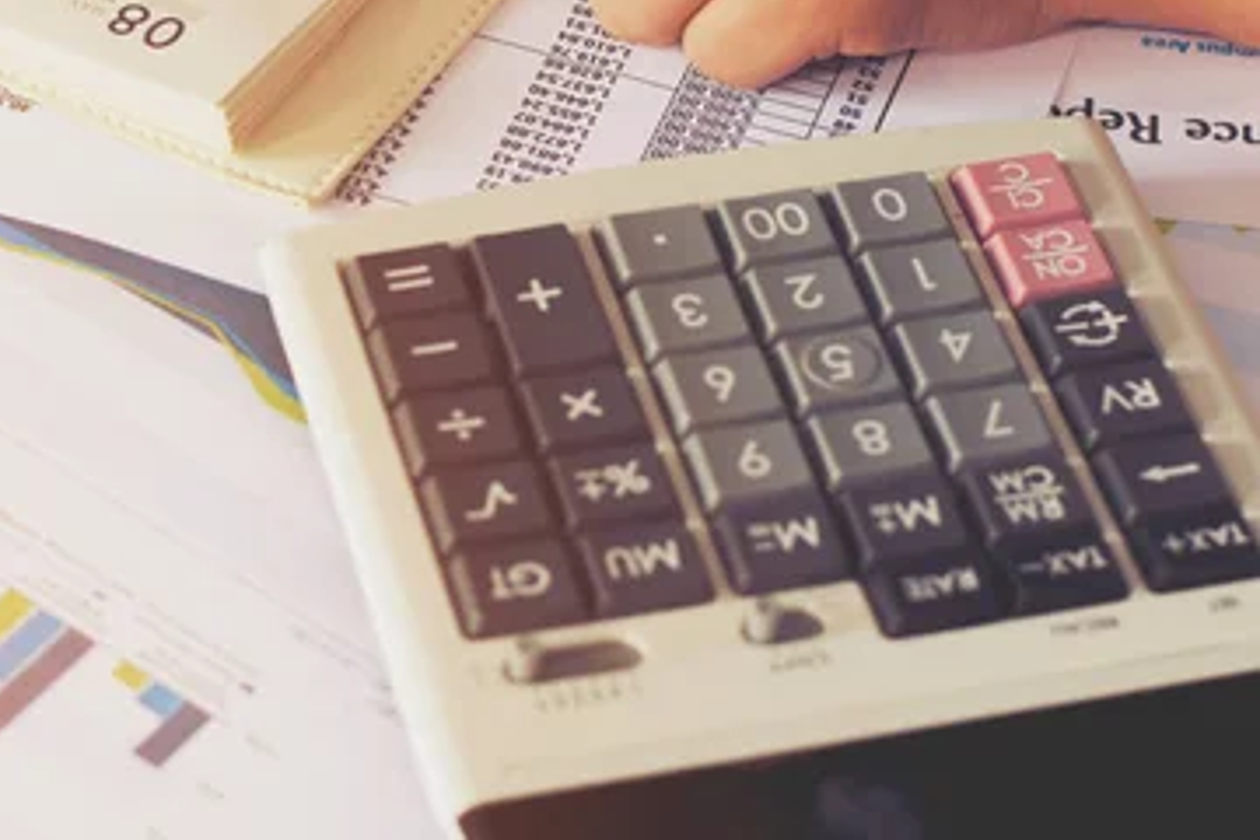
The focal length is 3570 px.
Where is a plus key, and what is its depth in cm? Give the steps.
Pixel: (544, 302)
Opposite edges: (502, 236), (582, 365)
Apparent size = sqrt((582 - 502)**2 + (365 - 236)**2) = 152 px
Physical size ~ 2.1 cm
Depth = focal length * physical size / apparent size = 3570 * 2.1 / 152 = 49.3 cm
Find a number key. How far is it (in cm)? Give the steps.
Pixel: (719, 390)
Opposite edges: (663, 390), (775, 390)
Apparent size = 775 - 663 = 112 px
Physical size ~ 1.5 cm
Depth = focal length * physical size / apparent size = 3570 * 1.5 / 112 = 47.8 cm
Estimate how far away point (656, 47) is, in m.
0.550
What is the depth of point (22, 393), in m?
0.508
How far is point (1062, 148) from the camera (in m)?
0.504
